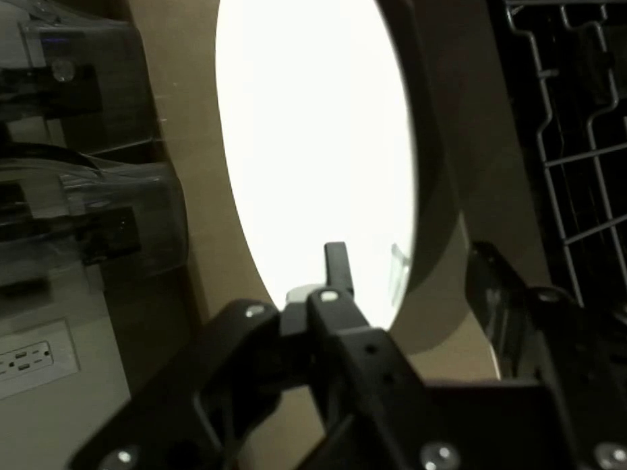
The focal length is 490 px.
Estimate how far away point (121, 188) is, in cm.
56.9
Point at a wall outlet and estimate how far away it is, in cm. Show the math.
Position in the image: (19, 361)
Endpoints: (12, 333), (30, 388)
Span in the image = sqrt((30 - 12)**2 + (388 - 333)**2) = 58 px
True span ~ 7.8 cm
Depth = focal length * true span / span in the image = 490 * 7.8 / 58 = 65.9 cm
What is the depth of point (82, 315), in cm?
69.9
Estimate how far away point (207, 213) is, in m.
0.518
